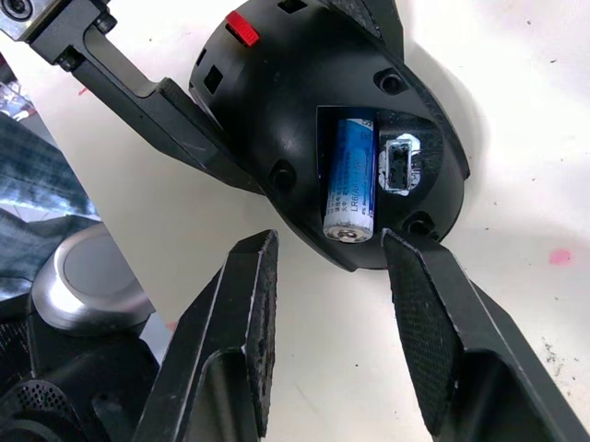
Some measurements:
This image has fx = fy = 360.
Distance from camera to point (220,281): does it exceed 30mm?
Yep.

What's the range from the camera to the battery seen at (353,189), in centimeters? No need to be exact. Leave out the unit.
10

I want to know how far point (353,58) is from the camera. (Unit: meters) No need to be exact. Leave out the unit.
0.11

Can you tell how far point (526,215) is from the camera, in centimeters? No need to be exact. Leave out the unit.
11

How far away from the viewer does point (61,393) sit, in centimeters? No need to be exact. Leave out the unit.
22

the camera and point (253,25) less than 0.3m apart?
Yep.

